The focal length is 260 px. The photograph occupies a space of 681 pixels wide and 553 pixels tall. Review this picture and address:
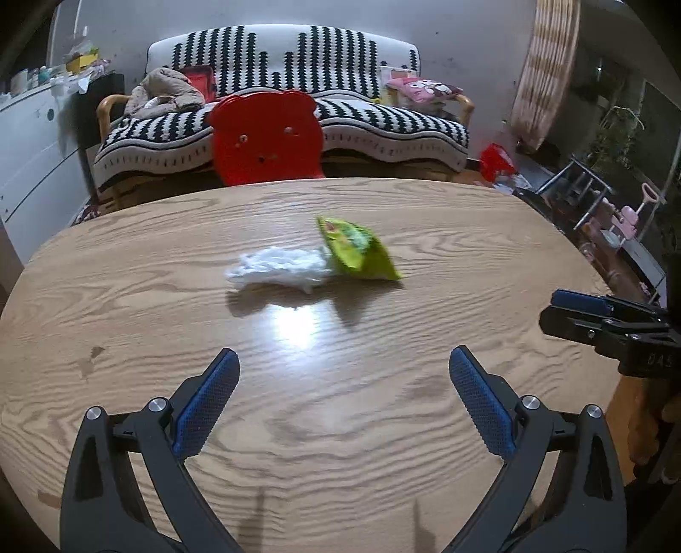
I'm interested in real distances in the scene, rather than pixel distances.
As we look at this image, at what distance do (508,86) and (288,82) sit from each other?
1897 millimetres

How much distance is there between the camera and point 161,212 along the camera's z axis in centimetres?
32.4

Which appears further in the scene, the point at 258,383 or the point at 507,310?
the point at 507,310

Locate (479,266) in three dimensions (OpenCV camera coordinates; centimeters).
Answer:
(19.1, -1.4, 32.9)

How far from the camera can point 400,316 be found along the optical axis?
252 mm

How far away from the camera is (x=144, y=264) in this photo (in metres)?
0.251

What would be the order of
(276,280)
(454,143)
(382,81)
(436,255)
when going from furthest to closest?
1. (382,81)
2. (454,143)
3. (436,255)
4. (276,280)

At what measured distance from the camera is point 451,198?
471 mm

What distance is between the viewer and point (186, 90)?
797 millimetres

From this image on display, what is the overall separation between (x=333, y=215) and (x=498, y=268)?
25.2cm

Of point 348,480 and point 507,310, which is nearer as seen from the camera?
point 348,480

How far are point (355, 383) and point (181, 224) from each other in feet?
0.994

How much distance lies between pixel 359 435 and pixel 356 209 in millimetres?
304

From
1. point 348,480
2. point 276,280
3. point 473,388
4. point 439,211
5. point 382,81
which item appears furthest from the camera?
point 382,81

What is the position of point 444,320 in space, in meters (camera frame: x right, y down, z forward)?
(0.106, 0.046, 0.255)

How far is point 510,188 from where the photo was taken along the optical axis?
1.904 meters

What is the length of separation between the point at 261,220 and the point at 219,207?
0.079 m

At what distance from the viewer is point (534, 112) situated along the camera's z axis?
4.907 ft

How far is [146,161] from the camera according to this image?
67.5 centimetres

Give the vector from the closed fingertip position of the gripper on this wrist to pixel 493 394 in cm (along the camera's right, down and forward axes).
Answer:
(5.2, 0.6, -5.9)

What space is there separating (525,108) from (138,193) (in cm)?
281.9

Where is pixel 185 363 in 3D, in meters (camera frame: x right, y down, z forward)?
(-0.132, 0.074, 0.184)

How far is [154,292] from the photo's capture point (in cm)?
22.7

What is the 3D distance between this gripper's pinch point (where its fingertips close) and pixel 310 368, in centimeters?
8.6

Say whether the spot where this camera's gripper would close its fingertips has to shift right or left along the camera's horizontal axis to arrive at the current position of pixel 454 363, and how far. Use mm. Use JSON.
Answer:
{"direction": "right", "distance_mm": 51}

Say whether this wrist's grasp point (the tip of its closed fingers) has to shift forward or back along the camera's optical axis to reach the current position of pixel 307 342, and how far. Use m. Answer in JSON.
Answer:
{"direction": "forward", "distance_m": 0.089}

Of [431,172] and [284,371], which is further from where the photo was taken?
[431,172]
